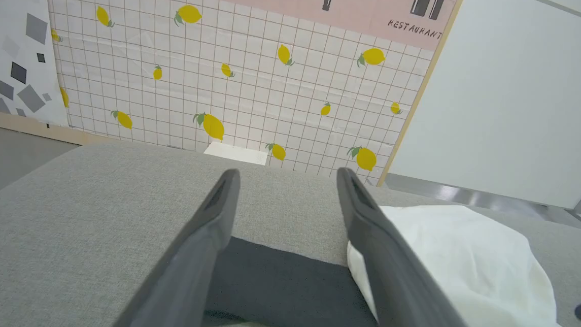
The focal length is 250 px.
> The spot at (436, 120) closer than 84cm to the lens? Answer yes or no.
no
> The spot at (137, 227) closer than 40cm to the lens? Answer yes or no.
yes
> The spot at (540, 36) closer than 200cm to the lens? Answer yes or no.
yes
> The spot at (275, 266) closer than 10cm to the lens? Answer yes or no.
no
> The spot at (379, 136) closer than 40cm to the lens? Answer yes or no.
no
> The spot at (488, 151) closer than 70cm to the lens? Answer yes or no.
no
